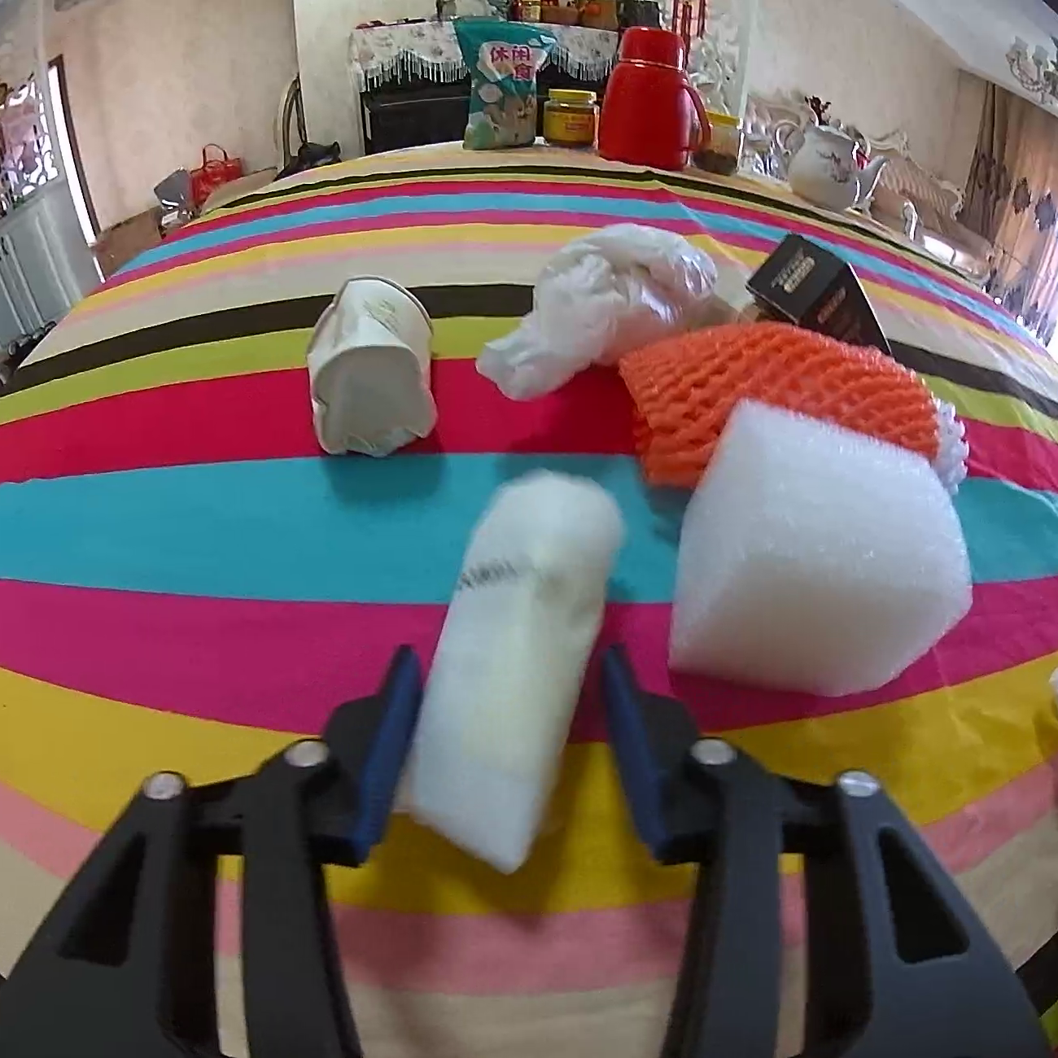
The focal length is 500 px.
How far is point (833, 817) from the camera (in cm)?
6.1
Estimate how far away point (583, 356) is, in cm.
17.2
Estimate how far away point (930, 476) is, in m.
0.098
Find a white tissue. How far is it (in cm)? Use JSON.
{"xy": [524, 615], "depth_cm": 10.9}
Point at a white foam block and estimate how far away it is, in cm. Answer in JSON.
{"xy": [823, 567], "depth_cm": 8.8}
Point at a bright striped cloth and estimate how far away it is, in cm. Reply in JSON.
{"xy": [149, 582], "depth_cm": 14.7}
